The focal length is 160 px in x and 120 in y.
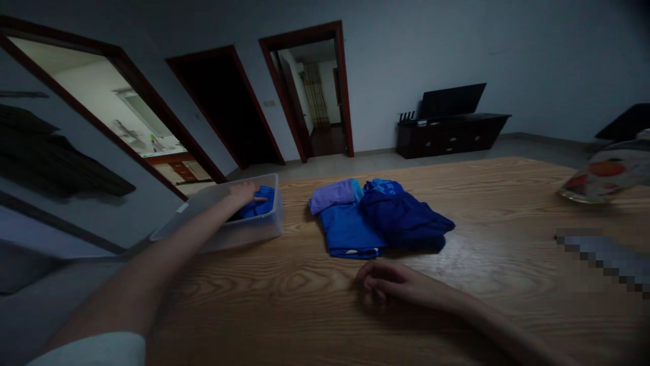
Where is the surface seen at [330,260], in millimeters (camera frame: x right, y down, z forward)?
(22, 252, 376)

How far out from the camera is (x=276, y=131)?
2.513m

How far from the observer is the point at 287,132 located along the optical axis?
2.517 meters

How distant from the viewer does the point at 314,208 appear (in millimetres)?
502

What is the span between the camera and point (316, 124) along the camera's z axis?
5.639 meters

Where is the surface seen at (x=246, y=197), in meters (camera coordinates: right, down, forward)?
(-0.217, 0.060, 0.451)

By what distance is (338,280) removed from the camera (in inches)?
13.04

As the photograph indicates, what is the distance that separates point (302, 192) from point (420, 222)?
464mm

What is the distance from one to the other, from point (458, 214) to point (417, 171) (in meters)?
0.345

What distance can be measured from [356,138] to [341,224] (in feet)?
8.036

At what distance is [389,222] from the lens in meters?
0.370

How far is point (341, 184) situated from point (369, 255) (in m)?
0.271

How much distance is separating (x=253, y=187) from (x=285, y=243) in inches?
10.30

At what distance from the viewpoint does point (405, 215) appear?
0.374 metres

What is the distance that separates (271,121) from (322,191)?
92.82 inches

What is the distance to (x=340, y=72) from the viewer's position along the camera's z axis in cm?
196.9

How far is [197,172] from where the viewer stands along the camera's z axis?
295.9cm

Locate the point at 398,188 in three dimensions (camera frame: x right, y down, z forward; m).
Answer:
(0.267, 0.032, 0.540)
